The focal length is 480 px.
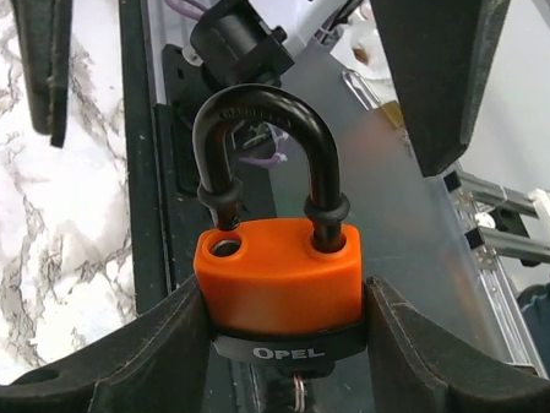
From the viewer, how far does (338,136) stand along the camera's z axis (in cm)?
68.4

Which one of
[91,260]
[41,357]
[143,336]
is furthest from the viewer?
[91,260]

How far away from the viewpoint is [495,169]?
241.0cm

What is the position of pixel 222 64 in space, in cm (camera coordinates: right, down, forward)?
(-4.6, -12.6, 43.5)

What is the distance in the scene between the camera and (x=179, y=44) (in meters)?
0.585

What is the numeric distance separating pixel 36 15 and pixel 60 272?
12.98 inches

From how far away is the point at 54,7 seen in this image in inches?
2.96

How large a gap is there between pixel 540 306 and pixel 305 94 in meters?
0.617

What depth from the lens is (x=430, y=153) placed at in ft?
0.375

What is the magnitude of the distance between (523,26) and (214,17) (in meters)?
2.488

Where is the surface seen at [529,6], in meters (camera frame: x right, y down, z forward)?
(1.298, -1.018, 2.374)

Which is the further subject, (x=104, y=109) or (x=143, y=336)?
(x=104, y=109)

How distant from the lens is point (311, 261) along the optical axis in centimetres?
11.5

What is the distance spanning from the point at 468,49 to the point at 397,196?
609 millimetres

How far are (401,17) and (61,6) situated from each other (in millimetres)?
84

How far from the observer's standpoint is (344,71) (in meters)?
0.792

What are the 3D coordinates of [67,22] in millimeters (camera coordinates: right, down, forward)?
(-32, -29, 78)

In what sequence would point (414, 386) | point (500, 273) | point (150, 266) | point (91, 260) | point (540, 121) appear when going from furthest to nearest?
point (540, 121) → point (500, 273) → point (150, 266) → point (91, 260) → point (414, 386)

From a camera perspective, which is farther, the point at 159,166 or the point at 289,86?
the point at 289,86

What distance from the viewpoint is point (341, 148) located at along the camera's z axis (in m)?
0.674

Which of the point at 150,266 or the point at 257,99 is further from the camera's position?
the point at 150,266

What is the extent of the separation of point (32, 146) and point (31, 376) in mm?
377

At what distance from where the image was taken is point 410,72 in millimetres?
121
